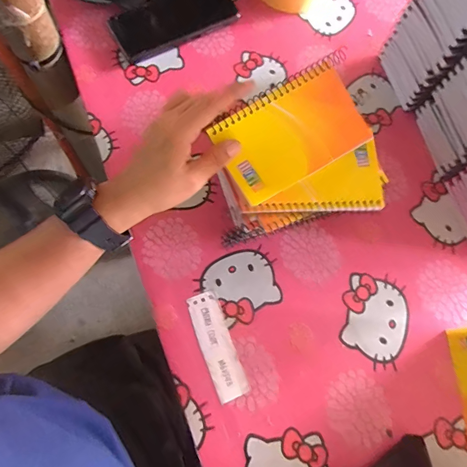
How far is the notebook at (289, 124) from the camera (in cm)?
34.6
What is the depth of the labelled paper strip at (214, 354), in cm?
38.7
